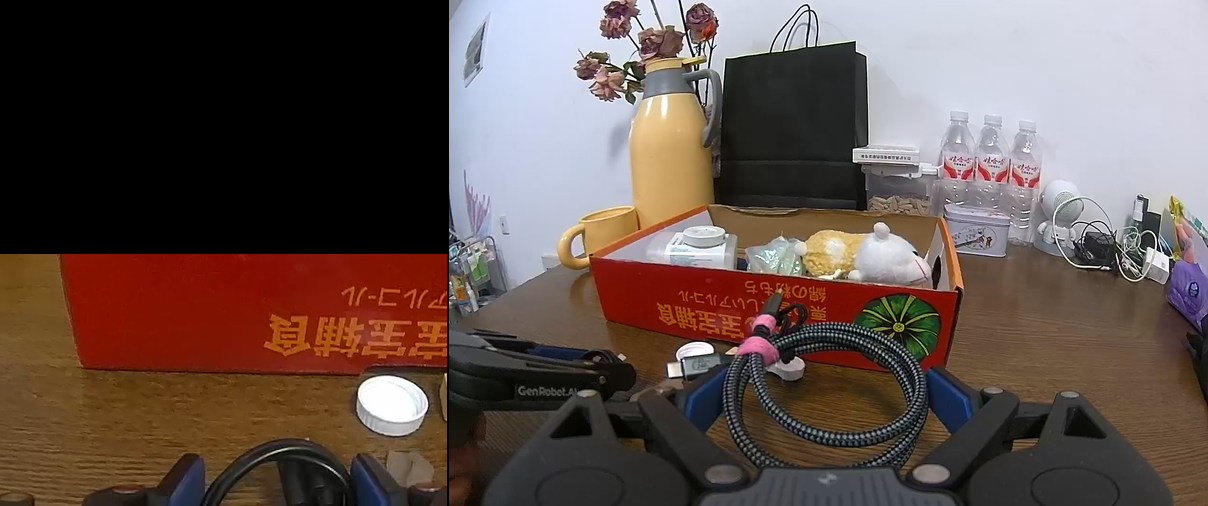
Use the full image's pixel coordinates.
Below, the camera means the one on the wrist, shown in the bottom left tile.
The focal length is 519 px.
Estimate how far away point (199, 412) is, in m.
0.21
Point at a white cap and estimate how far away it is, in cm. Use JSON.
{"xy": [390, 406], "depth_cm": 20.9}
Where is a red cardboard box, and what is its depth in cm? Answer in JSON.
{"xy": [212, 317], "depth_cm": 21.5}
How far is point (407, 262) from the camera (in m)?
0.20
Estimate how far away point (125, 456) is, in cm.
18.9
